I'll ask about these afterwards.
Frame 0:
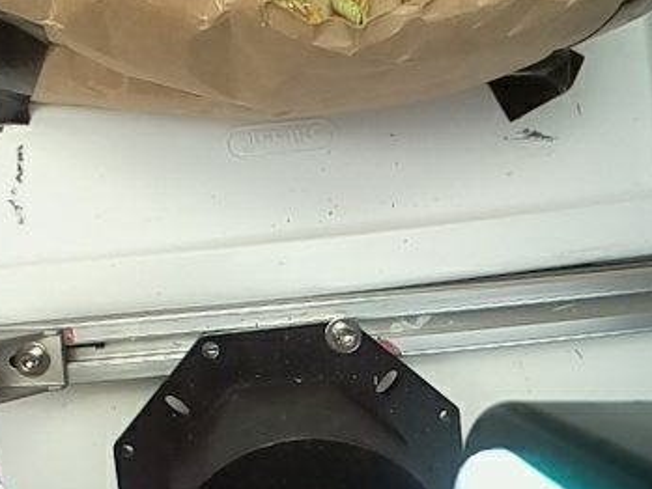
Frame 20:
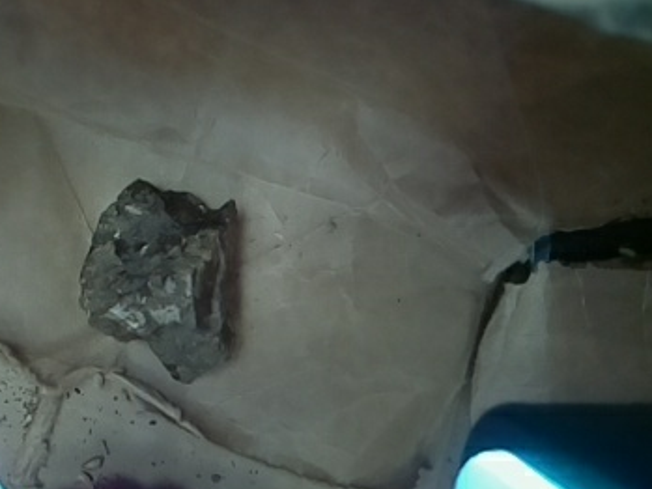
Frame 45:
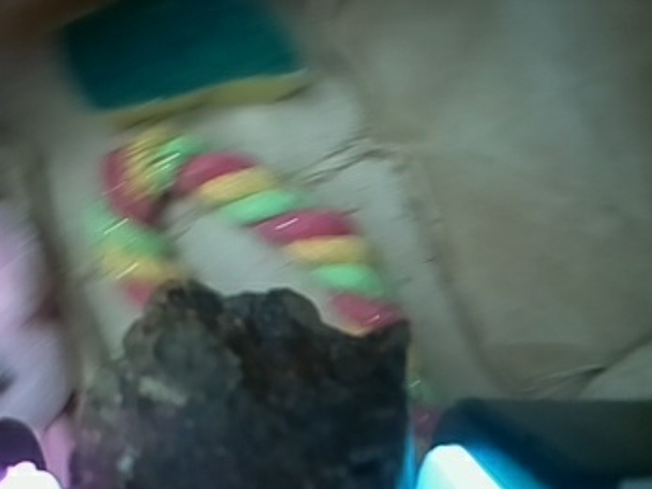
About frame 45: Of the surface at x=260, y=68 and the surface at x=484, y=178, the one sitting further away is the surface at x=484, y=178.
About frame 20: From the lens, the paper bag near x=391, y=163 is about 5.3in away.
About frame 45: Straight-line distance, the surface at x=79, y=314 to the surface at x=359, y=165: 3.7in.
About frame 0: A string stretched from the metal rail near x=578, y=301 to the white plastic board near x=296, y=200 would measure 5.7in.
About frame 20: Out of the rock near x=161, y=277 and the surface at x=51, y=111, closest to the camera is the rock near x=161, y=277.
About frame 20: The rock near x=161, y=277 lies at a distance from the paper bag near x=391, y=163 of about 2.2in.
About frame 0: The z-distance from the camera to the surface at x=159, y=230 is 10.9in.
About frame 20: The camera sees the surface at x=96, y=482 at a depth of 5.0in.
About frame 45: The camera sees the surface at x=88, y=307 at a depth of 6.9in.
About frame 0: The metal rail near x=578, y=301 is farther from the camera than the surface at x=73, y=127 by 1.7in.
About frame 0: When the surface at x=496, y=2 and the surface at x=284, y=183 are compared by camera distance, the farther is the surface at x=284, y=183.
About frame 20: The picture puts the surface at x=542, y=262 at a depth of 5.0in.
